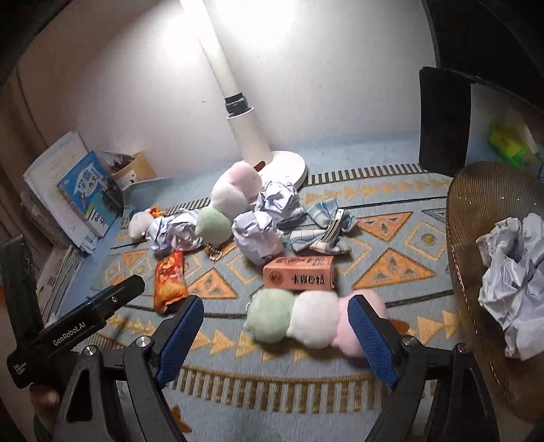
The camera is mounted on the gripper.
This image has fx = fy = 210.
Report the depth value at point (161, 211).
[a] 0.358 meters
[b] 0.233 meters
[a] 0.358 meters

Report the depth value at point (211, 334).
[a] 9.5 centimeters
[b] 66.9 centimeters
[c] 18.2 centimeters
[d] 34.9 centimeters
[c] 18.2 centimeters

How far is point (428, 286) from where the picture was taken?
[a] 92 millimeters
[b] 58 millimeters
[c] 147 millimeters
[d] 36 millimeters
[c] 147 millimeters

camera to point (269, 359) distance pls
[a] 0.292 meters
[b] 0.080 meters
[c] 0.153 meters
[c] 0.153 meters

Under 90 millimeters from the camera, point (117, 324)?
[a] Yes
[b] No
[b] No

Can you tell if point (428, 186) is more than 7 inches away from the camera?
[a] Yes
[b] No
[a] Yes

